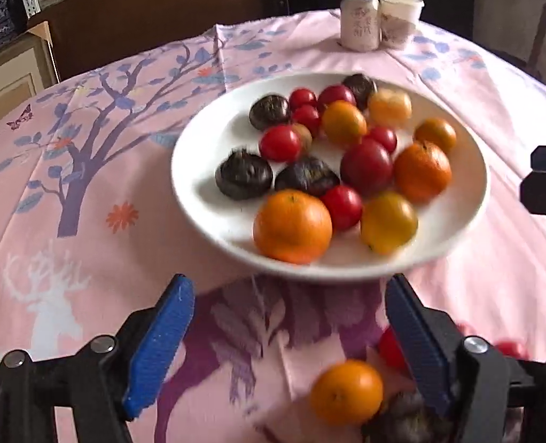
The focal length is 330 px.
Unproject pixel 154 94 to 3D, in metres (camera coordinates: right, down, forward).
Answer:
(-0.167, -0.173, 0.412)

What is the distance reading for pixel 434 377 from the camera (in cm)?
7.1

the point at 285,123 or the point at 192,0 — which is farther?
the point at 192,0

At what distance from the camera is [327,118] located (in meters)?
0.270

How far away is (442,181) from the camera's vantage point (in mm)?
216

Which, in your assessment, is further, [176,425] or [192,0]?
[192,0]

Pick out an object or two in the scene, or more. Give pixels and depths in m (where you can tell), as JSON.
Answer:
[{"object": "drink can", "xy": [359, 20], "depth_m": 0.413}, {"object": "dark fruit", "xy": [400, 430], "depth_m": 0.126}, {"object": "red tomato", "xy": [280, 143], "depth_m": 0.245}, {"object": "white bowl", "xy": [208, 214]}, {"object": "pale yellow fruit", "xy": [390, 105], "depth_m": 0.275}, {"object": "paper cup", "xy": [398, 20], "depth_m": 0.412}]

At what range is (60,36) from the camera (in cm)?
83.8

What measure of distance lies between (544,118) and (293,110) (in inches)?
12.81

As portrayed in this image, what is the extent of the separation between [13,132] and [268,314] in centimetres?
52.6

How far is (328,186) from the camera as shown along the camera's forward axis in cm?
22.9

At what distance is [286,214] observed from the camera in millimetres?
184

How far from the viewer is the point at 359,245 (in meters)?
0.211

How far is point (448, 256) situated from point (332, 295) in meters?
0.090

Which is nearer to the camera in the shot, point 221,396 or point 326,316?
point 221,396

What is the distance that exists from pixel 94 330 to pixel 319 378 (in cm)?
15.6

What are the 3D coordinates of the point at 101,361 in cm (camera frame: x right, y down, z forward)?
(-4.4, 3.6, 7.0)

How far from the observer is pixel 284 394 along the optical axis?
0.546 feet
